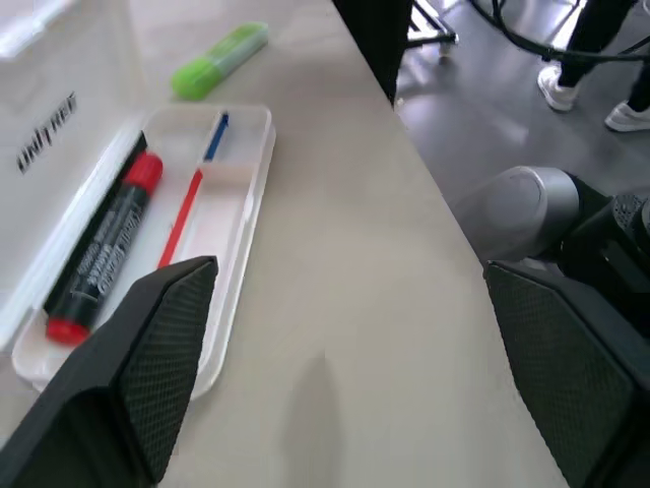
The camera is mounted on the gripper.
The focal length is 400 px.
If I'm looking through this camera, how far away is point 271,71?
Roughly 333 mm

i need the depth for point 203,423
Roughly 166 mm

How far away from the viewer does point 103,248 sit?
Roughly 197 mm

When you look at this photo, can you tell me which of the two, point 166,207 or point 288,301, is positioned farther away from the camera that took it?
Point 166,207

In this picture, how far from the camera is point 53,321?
Roughly 173 mm

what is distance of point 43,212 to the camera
Roughly 189 mm

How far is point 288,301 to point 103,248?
Roughly 95 mm

